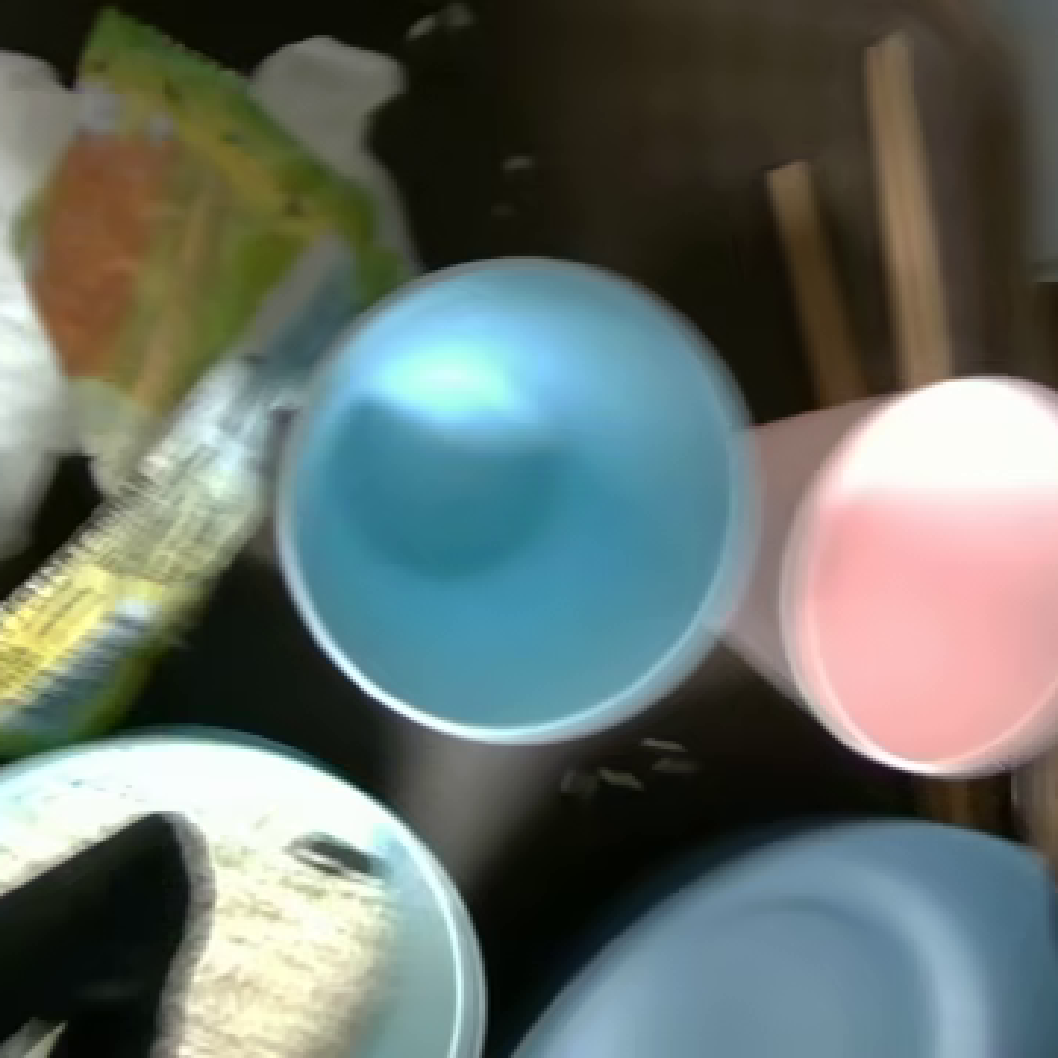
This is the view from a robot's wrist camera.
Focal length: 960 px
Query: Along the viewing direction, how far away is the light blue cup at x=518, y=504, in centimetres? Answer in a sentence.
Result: It's roughly 21.9 cm from the lens.
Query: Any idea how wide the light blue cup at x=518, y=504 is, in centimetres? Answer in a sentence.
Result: I'd say 7.5 cm.
